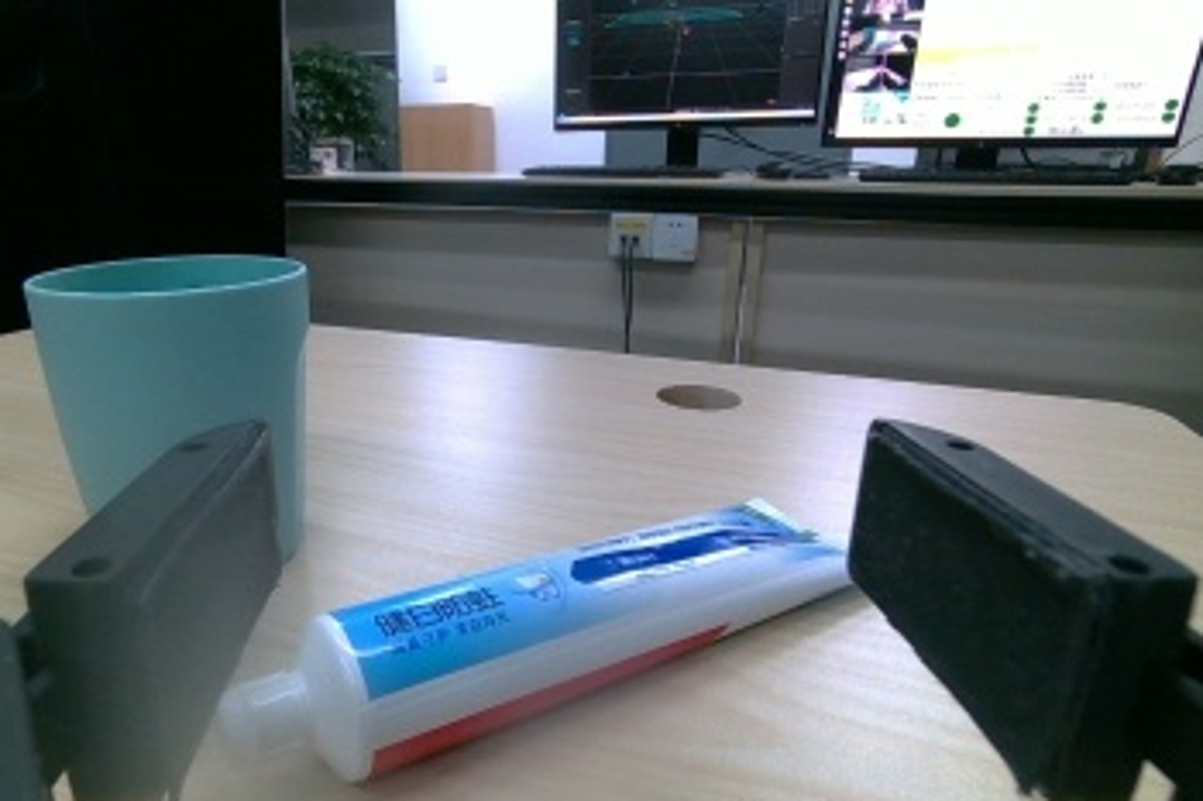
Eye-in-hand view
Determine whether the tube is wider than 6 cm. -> nope
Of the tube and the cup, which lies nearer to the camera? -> the tube
